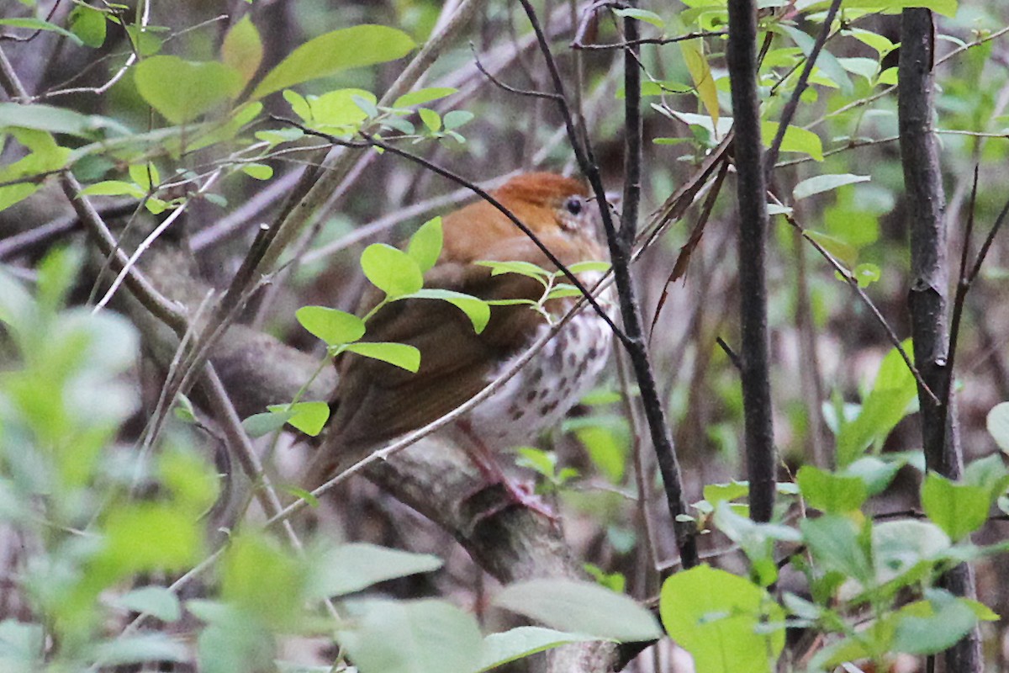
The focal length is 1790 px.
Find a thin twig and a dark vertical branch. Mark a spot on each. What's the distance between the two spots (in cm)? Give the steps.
Thin twig: at (475, 191), depth ≈ 74.8 cm
Dark vertical branch: at (635, 308), depth ≈ 75.2 cm
Gap across the image ≈ 8.3 cm
Depth gap = 75.2 − 74.8 = 0.4 cm
Total distance = √(gap across the image² + depth gap²) = √(8.3² + 0.4²) = 8.3 cm
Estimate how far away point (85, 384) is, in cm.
55.3
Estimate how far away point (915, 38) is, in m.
0.795
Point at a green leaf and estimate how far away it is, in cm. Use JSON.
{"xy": [580, 608], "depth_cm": 58.5}
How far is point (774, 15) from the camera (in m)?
0.772
